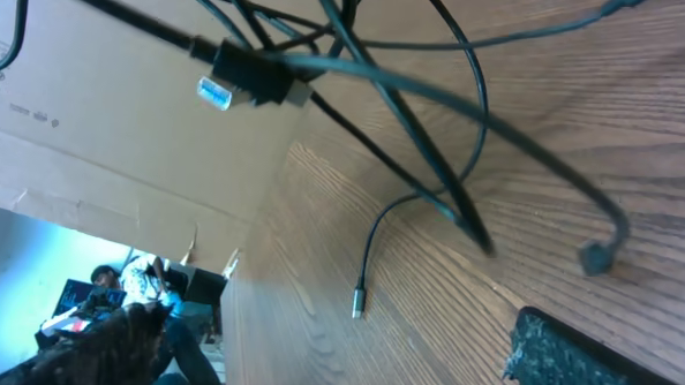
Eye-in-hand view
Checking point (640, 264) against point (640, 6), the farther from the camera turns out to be point (640, 6).
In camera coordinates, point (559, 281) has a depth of 9 inches.
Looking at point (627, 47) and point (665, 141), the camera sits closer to point (665, 141).
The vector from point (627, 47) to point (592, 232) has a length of 5 inches.
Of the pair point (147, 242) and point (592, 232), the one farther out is point (147, 242).
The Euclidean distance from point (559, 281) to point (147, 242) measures 32 inches.
